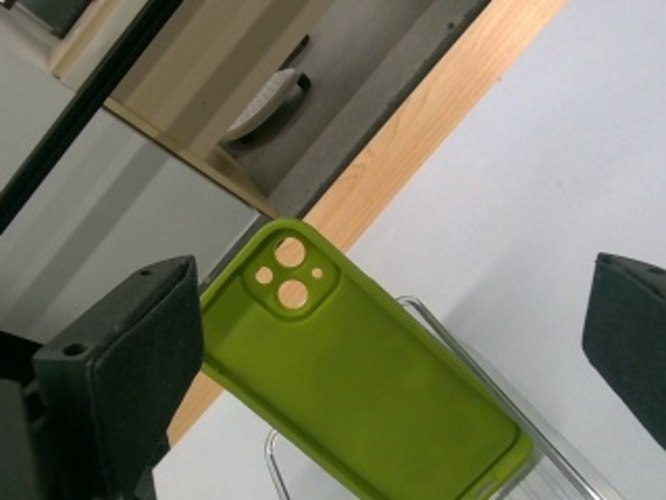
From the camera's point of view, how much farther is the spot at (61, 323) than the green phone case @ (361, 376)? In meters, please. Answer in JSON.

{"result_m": 1.150}

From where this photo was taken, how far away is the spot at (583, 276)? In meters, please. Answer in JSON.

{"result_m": 0.224}

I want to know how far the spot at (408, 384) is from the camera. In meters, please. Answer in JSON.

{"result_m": 0.197}

